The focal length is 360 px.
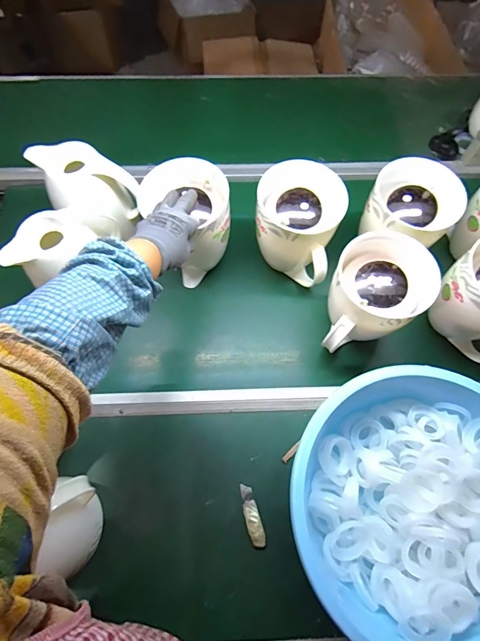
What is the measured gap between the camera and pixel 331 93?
974mm

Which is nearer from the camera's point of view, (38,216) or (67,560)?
(67,560)

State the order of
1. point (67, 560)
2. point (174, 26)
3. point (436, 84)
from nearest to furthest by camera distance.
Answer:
point (67, 560), point (436, 84), point (174, 26)

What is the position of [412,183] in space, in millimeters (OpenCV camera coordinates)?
(311, -246, 647)

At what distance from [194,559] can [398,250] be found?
578 mm

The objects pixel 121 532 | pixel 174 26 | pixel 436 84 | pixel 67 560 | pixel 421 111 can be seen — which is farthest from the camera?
pixel 174 26

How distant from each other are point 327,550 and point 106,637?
14.20 inches

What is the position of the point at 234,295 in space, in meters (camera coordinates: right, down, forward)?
(-0.011, -0.055, 0.776)

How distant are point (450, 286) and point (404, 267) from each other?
0.099 m

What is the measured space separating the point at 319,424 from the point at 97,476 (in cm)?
37.5

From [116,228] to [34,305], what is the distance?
42.6 centimetres

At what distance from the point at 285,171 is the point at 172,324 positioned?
376 mm

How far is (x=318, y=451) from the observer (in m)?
0.590

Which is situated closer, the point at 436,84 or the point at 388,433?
the point at 388,433

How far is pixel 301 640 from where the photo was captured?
52.0 cm

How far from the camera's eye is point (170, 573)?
0.535 m

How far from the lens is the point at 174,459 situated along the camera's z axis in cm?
60.6

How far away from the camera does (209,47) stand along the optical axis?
4.880ft

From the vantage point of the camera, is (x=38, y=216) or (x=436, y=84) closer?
(x=38, y=216)

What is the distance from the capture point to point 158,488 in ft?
1.931

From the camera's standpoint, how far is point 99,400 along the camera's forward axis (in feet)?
2.068

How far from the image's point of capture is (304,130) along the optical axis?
40.33 inches

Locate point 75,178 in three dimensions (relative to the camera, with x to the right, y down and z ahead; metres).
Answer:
(-0.292, -0.252, 0.637)
